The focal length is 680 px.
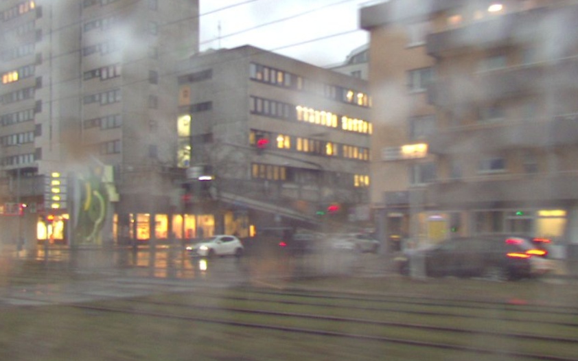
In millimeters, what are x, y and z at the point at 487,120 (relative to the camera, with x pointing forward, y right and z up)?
(38931, 10968, 3220)

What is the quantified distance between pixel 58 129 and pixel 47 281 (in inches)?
2256

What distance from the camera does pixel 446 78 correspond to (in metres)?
40.5

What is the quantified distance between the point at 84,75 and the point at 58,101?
4.16 m

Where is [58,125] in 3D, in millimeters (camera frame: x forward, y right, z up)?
(77206, -26552, 6150)

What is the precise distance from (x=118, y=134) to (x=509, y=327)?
6756 centimetres

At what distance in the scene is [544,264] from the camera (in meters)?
23.0

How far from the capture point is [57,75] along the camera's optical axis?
3062 inches

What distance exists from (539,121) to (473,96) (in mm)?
3625

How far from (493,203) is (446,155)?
3.71 metres

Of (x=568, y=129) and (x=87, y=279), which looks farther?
(x=568, y=129)

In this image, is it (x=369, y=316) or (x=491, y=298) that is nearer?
(x=369, y=316)

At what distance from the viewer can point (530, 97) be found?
37.4m

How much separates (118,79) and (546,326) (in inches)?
2737

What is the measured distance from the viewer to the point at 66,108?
78.1 metres

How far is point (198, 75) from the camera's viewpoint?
7801cm

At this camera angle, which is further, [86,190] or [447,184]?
[86,190]

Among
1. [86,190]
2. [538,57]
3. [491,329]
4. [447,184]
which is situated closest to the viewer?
[491,329]

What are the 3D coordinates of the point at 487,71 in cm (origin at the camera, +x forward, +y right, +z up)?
(3905, 1090, 588)

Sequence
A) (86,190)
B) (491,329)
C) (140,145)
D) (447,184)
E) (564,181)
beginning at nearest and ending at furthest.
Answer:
(491,329) < (564,181) < (447,184) < (86,190) < (140,145)

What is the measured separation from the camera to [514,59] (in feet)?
125

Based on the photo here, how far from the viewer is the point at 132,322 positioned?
11.4m

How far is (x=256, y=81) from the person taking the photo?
7507cm
